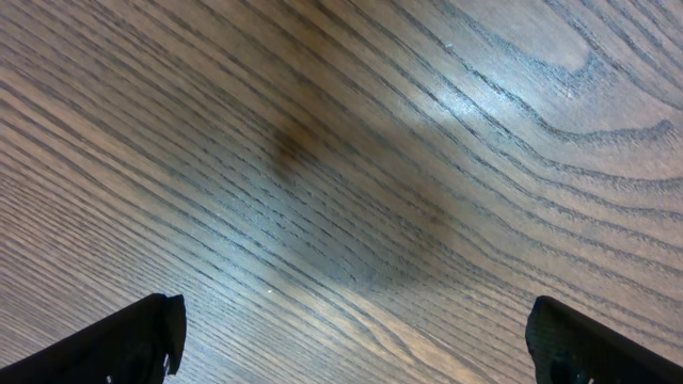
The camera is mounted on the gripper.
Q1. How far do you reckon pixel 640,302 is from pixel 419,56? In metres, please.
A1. 0.136

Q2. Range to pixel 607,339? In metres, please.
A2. 0.068

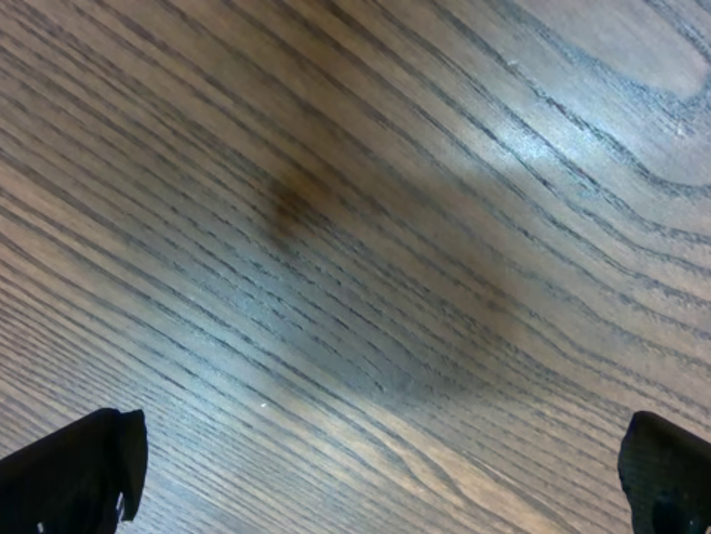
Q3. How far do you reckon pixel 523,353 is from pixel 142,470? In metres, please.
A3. 0.102

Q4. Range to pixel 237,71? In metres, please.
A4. 0.117

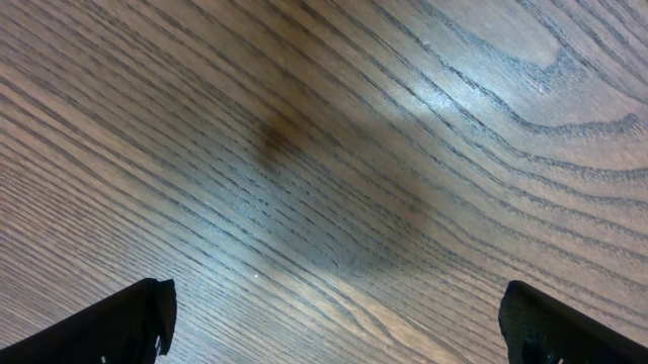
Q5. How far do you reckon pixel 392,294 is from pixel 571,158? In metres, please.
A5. 0.091

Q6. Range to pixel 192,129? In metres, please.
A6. 0.128

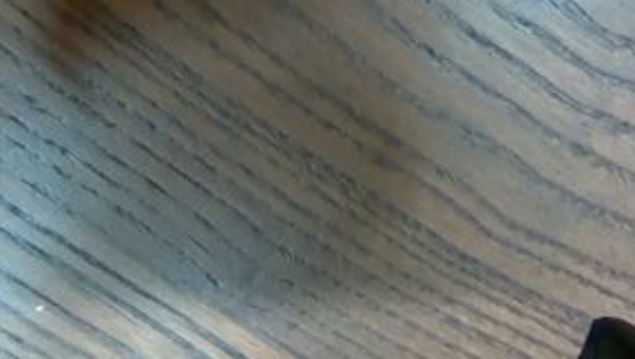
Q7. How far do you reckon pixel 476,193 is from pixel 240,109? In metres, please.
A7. 0.048

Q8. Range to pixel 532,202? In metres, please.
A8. 0.146

